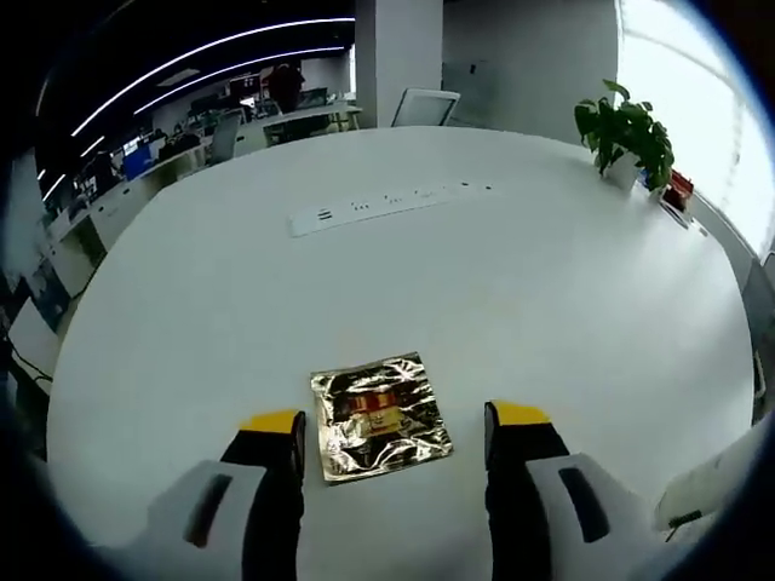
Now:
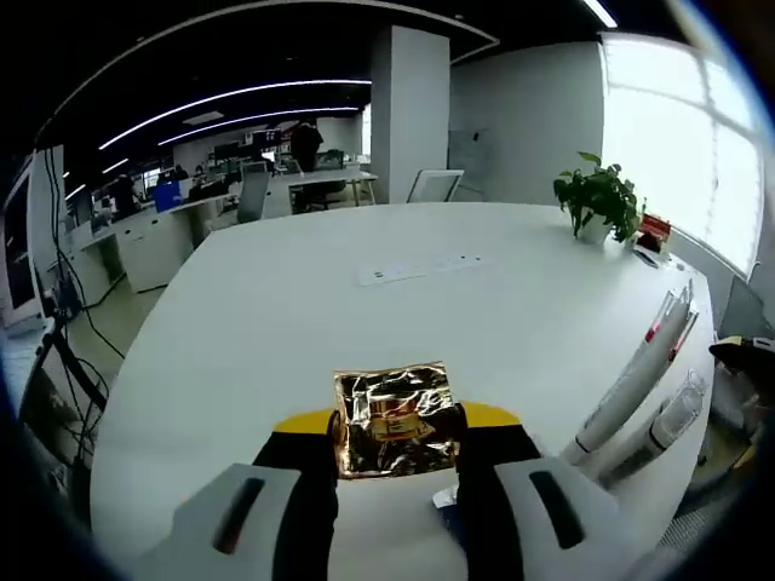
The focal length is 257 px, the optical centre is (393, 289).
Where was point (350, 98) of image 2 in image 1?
[337, 38]
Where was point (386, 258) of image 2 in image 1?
[347, 189]
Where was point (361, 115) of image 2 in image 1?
[348, 54]
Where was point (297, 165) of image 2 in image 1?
[277, 107]
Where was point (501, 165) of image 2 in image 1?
[502, 98]
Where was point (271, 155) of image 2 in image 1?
[251, 102]
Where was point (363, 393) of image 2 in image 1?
moved
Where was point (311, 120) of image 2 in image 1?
[293, 63]
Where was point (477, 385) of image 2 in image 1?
hidden
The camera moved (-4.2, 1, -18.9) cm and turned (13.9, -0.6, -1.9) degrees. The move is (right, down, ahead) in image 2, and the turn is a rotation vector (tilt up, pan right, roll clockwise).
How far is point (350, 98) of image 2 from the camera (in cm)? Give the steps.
In image 1: (337, 38)
Lens distortion: too large to triangulate
Depth ≈ 480.3 cm
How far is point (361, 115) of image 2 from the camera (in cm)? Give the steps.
In image 1: (348, 54)
Lens distortion: too large to triangulate
Depth ≈ 524.4 cm
